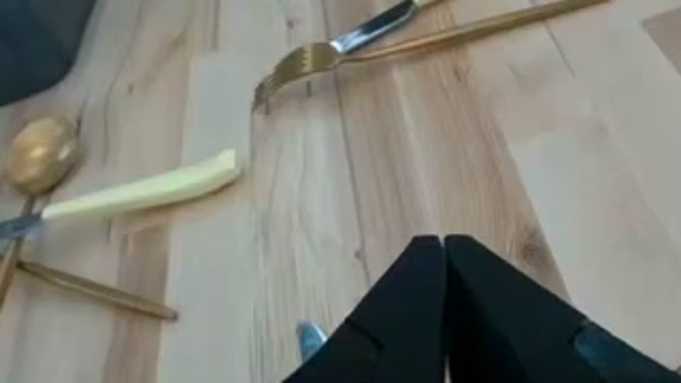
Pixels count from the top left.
Operator: From the wrist camera view, how far is the knife near x=184, y=184 from the fingertips in inches? Just the number.
Robot: 10.9
Operator: What's the lateral misalignment of the gold fork near x=316, y=58 relative to the jaws in inches? Just the number. Use signs: + is right.
Robot: -1.8
Operator: How far ahead, along the approach direction, is the gold fork near x=316, y=58 from the gripper fingers in inches? Just the number.
Robot: 11.6
